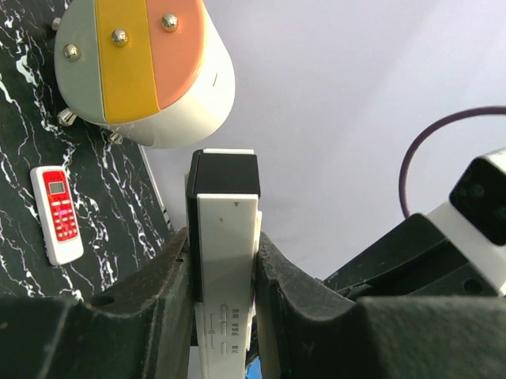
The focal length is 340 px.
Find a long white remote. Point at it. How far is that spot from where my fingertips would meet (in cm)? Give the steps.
Where the fingertips would meet: pixel (223, 233), depth: about 14.9 cm
Long white remote: pixel (57, 215), depth: about 45.8 cm
Forward = object depth - fingertip depth = 45.8 - 14.9 = 30.9 cm
Right of the fingertips: about -23.0 cm
Down from the fingertips: about 1.2 cm
Distance = sqrt(forward^2 + right^2 + down^2) = sqrt(30.9^2 + (-23.0)^2 + 1.2^2) = 38.5 cm
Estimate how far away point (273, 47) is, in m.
0.687
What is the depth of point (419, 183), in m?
0.733
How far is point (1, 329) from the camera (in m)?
0.032
